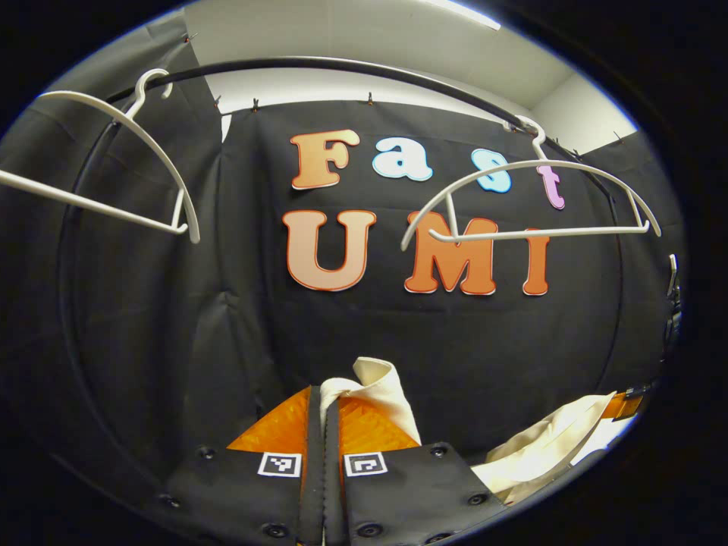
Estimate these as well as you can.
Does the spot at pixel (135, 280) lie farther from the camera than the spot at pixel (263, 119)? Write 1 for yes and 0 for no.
0
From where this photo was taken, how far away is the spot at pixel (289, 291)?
approx. 83.1 centimeters
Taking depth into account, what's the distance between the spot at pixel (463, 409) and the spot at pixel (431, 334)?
approx. 47.2 centimeters
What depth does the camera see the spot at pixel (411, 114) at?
approx. 88.5 centimeters
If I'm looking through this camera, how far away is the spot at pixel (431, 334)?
approx. 81.2 centimeters
